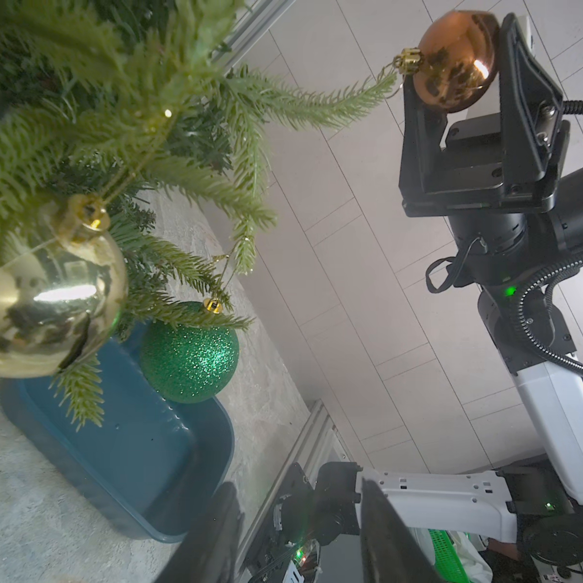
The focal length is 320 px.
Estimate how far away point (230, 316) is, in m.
0.168
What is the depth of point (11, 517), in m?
0.275
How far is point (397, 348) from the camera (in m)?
0.729
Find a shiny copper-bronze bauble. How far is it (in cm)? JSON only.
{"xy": [449, 65], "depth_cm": 19.2}
